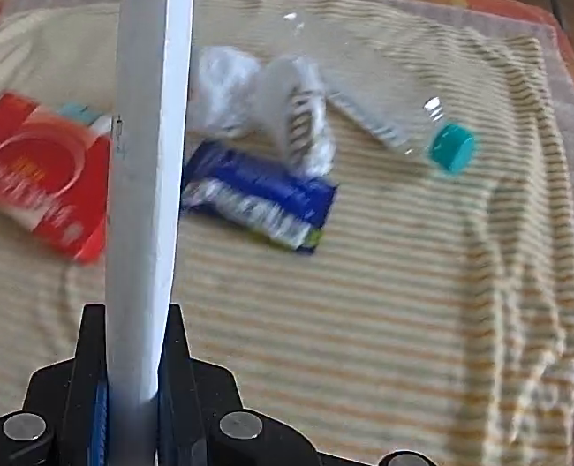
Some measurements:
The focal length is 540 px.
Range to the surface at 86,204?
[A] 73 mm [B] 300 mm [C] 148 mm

[B] 300 mm

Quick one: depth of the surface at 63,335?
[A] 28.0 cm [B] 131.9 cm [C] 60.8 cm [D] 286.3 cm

[A] 28.0 cm

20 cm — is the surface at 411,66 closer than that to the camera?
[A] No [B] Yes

[A] No

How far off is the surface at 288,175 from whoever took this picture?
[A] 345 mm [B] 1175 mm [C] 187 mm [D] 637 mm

[A] 345 mm

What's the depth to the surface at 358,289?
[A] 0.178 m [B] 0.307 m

[B] 0.307 m

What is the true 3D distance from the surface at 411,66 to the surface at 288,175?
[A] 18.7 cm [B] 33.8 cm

[A] 18.7 cm

